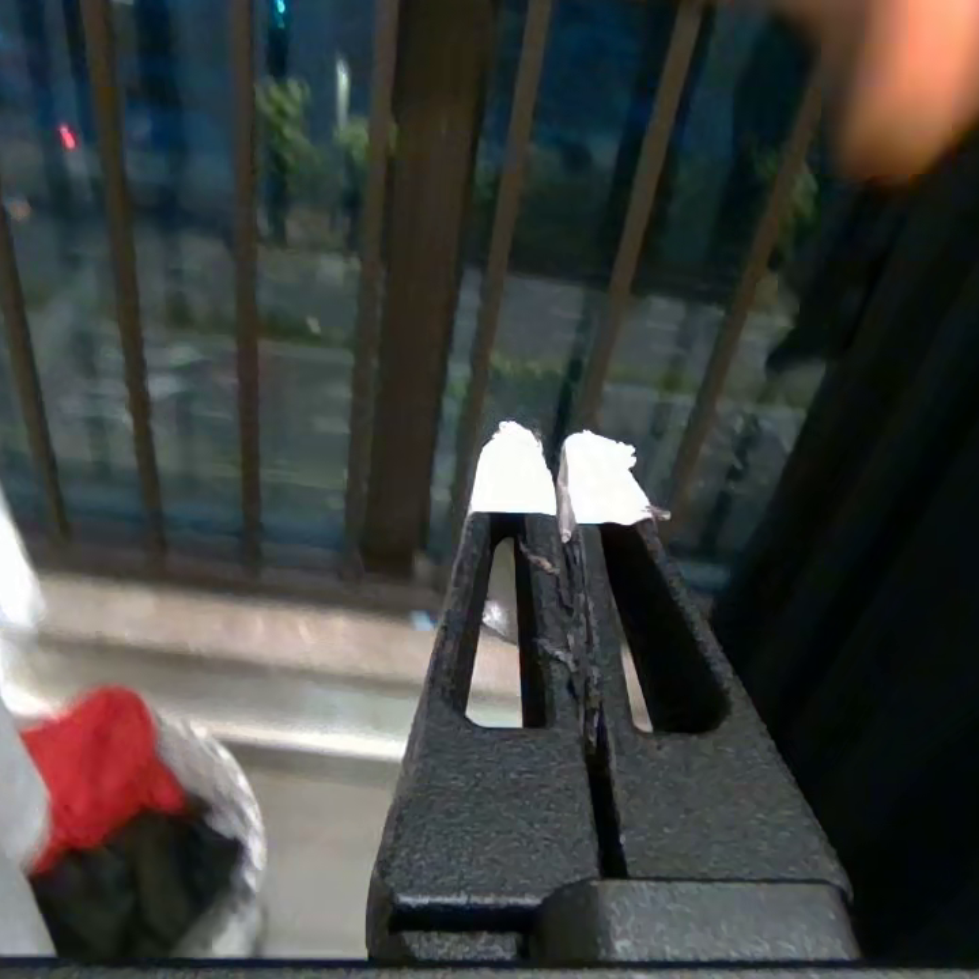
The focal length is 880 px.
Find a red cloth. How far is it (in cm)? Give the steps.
Pixel: (95, 743)
Edge pixels: (58, 715), (109, 834)
Size in pixels = √((109 - 58)² + (834 - 715)²) = 129 px
True size ≈ 13.1 cm
Distance from the camera = focal length × true size / size in pixels = 880 × 13.1 / 129 = 89.4 cm
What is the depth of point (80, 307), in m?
0.958
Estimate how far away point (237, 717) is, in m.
1.149
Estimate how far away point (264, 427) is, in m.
1.040
